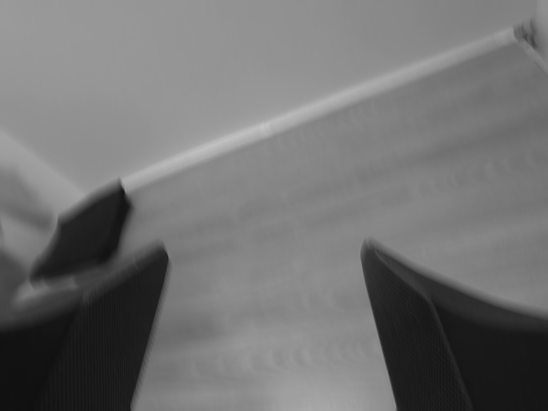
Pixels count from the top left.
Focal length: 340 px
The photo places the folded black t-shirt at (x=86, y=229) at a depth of 0.81 metres.
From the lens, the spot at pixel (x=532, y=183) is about 0.42 metres away.
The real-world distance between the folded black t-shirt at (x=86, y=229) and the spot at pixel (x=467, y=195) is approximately 0.81 metres.
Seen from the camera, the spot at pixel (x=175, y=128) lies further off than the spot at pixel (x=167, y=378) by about 0.35 metres.
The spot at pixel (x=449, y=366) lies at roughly 0.07 metres from the camera.
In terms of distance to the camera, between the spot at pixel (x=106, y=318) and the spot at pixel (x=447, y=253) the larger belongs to the spot at pixel (x=447, y=253).
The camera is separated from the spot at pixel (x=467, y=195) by 0.45 metres.
